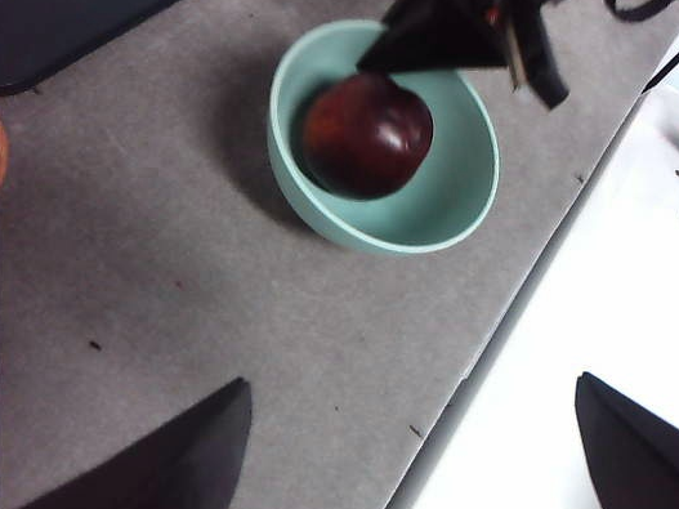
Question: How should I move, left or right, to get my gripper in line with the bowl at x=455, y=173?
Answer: I'd say right.

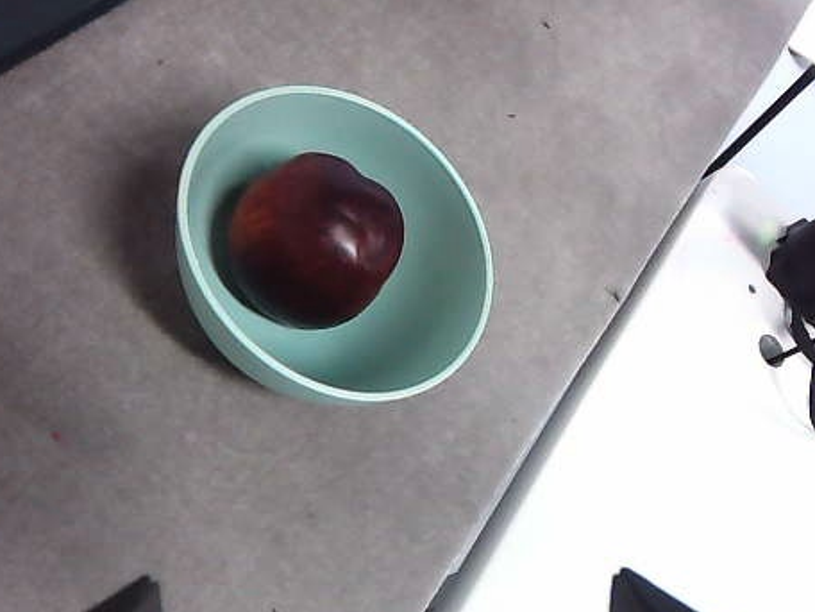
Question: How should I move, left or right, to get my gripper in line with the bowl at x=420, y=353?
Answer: I'd say right.

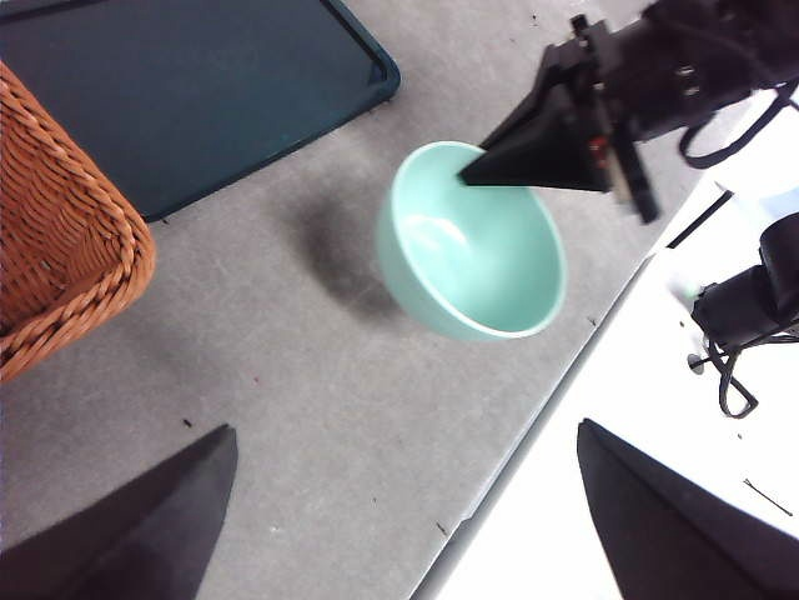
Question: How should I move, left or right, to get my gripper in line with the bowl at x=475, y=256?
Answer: I'd say right.

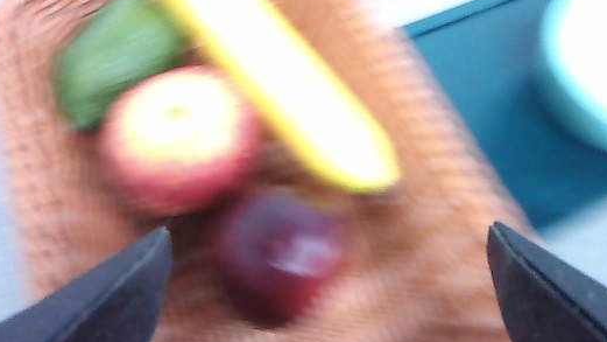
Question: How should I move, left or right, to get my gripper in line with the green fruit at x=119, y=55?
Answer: I'd say left.

